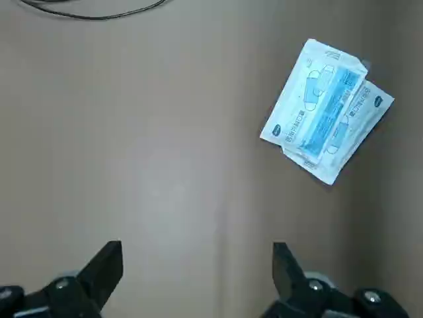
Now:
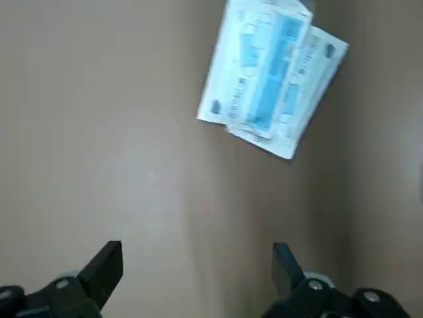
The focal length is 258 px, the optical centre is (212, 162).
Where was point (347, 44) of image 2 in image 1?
[392, 99]
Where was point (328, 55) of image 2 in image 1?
[375, 105]
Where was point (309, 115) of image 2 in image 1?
[353, 151]
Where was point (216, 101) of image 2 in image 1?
[277, 125]
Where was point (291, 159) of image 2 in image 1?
[331, 186]
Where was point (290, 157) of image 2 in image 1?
[331, 183]
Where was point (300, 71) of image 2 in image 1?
[350, 113]
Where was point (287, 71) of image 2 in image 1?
[340, 111]
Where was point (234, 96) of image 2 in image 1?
[293, 124]
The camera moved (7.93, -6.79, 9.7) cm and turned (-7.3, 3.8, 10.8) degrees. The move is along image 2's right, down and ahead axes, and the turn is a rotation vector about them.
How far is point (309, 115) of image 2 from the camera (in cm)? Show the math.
Match in image 1: (353, 151)
Lens distortion: small
Without the rotation = (353, 151) rotated by (7.3, -3.8, -10.8) degrees = (327, 94)
Parallax in y = 94 - 115 = -21 px
Pixels from centre = 94 - 162 = -68 px
Depth = (focal length * move down - pixels from centre * move ahead) / parallax = (258 * (-6.79) - (-68) * 9.7) / (-21) = (-1751.82 - (-659.6)) / (-21) = -1092.22 / (-21) = 52.0 cm
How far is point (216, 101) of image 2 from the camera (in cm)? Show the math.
Match in image 1: (277, 125)
Lens distortion: small
Without the rotation = (277, 125) rotated by (7.3, -3.8, -10.8) degrees = (250, 81)
Parallax in x = 250 - 216 = 34 px
Pixels from centre = 250 - 212 = 38 px
Depth = (focal length * move right - pixels from centre * move ahead) / parallax = (258 * 7.93 - 38 * 9.7) / 34 = (2045.94 - 368.6) / 34 = 1677.34 / 34 = 49.3 cm
